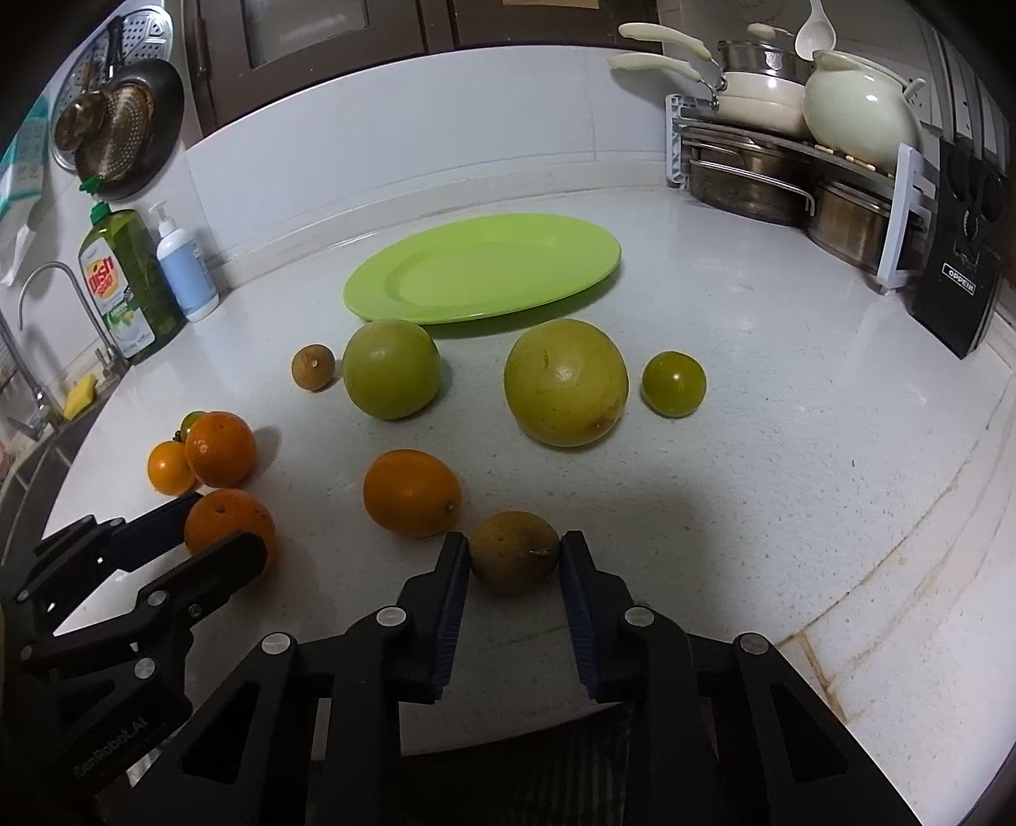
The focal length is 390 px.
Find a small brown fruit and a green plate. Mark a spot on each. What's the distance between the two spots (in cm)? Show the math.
Small brown fruit: at (513, 549), depth ≈ 10.9 cm
Green plate: at (492, 265), depth ≈ 29.8 cm
Gap in the image plane ≈ 17.4 cm
Depth gap = 29.8 − 10.9 = 18.9 cm
Distance = √(gap in the image plane² + depth gap²) = √(17.4² + 18.9²) = 25.7 cm
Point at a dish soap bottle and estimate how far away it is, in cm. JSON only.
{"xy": [192, 302], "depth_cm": 36.9}
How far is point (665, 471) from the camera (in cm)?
14.9
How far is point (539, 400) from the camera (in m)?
0.138
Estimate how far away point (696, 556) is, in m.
0.122
